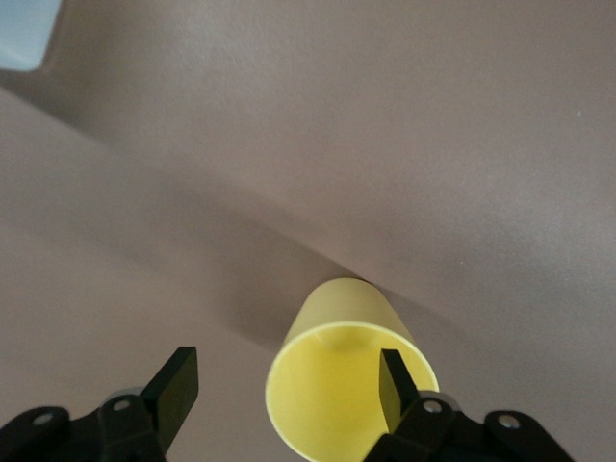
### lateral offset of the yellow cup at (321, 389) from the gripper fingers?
16 mm to the right.

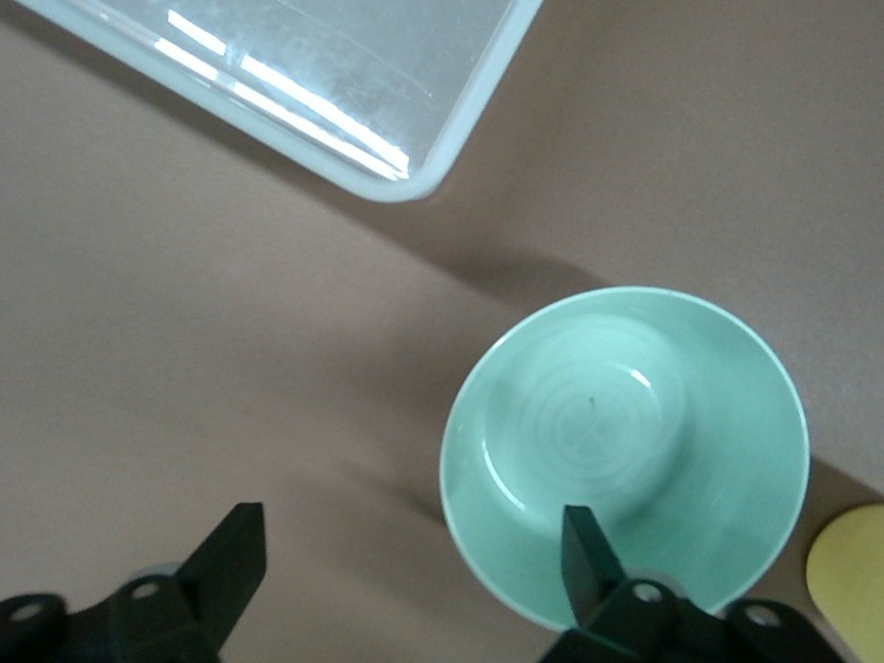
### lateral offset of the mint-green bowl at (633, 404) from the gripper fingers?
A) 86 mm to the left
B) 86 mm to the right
B

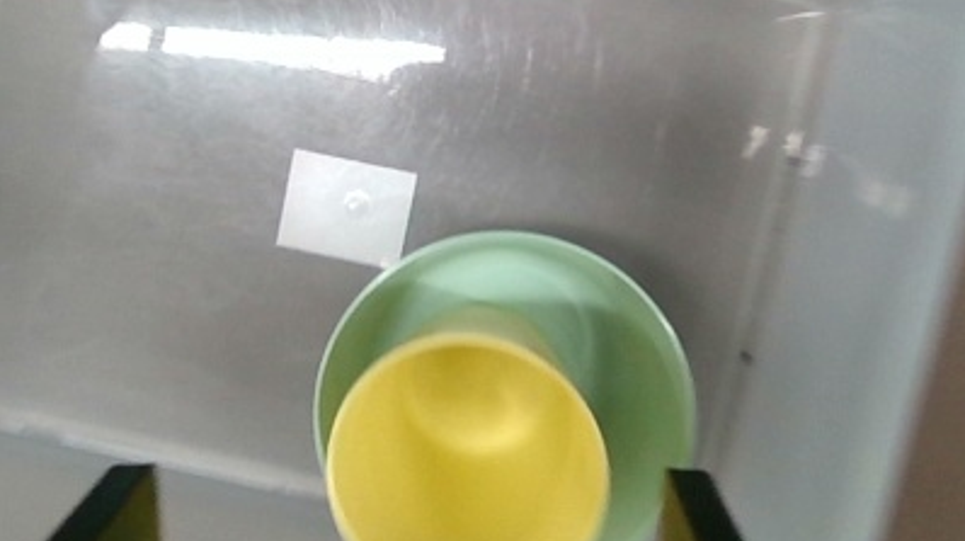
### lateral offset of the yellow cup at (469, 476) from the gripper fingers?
10 mm to the right.

